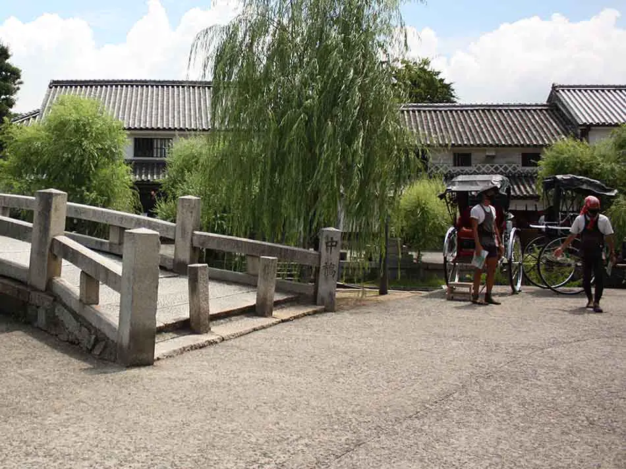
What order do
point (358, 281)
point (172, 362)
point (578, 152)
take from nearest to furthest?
point (172, 362) < point (358, 281) < point (578, 152)

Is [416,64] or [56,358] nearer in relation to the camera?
[56,358]

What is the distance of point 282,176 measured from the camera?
466 inches

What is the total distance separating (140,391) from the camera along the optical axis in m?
5.26

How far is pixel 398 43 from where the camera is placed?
12406 mm

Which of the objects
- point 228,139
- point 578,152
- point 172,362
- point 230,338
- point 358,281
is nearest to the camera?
point 172,362

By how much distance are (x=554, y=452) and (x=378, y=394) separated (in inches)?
57.4

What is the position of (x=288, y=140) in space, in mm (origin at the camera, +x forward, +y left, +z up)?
(11445, 371, 1449)

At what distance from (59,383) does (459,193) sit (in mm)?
9122

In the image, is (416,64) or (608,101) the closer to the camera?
(416,64)

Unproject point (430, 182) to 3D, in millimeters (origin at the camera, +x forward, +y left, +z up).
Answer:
(22422, -3555, 1564)

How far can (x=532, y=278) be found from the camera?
13883 mm

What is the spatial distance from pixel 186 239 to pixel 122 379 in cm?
450

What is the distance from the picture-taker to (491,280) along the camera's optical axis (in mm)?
10844

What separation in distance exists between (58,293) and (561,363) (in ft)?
15.8

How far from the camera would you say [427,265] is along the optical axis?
66.8 ft

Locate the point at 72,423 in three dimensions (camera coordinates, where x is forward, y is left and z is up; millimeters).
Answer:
(4508, 1460, -1151)

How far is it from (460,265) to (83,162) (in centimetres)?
1225

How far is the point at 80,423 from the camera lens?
4.52 meters

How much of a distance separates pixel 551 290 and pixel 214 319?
23.2 ft

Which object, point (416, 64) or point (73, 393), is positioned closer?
point (73, 393)

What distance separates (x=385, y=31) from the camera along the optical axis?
1225 cm

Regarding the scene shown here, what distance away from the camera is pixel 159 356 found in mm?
6250
